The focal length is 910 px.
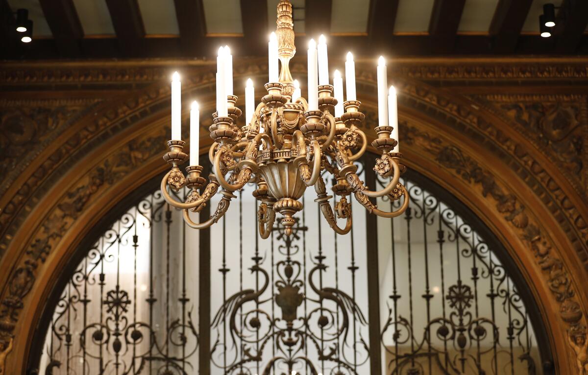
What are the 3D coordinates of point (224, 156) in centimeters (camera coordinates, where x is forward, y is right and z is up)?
(371, -28, 13)

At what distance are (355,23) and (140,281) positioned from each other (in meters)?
2.44

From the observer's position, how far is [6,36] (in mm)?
6480

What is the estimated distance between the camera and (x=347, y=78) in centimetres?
400

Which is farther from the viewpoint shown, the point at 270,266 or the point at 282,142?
the point at 270,266

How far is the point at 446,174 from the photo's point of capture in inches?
262

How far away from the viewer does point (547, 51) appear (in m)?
6.69

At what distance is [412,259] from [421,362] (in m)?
0.74

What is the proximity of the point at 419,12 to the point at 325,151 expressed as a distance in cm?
302

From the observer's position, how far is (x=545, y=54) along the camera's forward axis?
670 centimetres

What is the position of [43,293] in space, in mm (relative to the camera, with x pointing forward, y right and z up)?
(6383, -1754, -747)

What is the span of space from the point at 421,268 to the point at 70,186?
8.58 ft

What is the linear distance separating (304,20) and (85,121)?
174 centimetres

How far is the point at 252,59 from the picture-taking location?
674 centimetres

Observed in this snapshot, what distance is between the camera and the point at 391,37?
259 inches

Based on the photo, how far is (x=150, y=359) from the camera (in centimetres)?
643

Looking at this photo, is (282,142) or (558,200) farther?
(558,200)

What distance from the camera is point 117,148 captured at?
6695 millimetres

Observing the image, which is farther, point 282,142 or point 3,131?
point 3,131

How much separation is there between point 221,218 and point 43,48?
181cm

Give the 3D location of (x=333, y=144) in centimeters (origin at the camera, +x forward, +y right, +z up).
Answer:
(386, 17, 18)
